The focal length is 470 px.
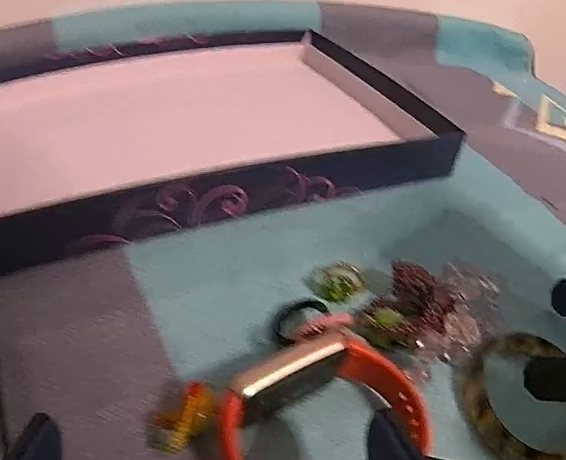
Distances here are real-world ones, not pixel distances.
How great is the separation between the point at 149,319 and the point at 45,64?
230 millimetres

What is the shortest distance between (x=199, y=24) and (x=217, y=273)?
290 mm

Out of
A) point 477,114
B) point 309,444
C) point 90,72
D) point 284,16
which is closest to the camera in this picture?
point 309,444

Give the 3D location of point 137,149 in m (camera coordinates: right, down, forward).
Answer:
(-0.082, -0.048, 0.259)

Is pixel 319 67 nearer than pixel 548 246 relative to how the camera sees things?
No

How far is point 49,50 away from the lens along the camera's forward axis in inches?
13.37

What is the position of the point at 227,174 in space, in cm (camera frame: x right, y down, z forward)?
(-2.4, -2.4, 20.3)

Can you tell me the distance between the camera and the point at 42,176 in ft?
0.753

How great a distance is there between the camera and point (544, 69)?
685 millimetres

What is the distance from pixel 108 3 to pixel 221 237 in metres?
0.281

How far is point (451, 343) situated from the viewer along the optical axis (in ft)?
0.541

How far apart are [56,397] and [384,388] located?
0.112 m

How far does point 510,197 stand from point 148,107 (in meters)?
0.242

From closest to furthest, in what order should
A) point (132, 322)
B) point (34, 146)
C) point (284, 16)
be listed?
point (132, 322)
point (34, 146)
point (284, 16)

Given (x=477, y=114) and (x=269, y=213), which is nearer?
(x=269, y=213)

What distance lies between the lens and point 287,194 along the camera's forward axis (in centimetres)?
22.9

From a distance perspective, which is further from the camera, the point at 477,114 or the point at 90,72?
the point at 477,114

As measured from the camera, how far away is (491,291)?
0.210 metres

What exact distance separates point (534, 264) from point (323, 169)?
0.126m

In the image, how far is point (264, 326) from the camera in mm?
177

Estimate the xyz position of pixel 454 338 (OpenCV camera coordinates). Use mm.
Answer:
(65, 38, 166)

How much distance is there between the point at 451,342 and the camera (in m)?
0.165

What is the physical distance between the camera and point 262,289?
19.1 centimetres
